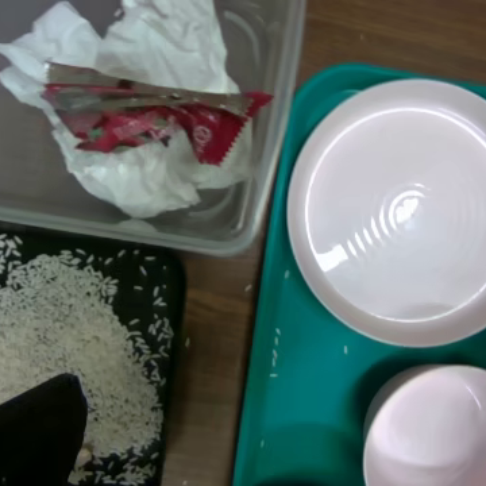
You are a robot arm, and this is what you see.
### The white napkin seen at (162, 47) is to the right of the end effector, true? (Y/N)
N

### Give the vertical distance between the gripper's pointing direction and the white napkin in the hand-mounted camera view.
up 6.3cm

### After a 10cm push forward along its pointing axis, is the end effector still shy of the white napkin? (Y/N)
Y

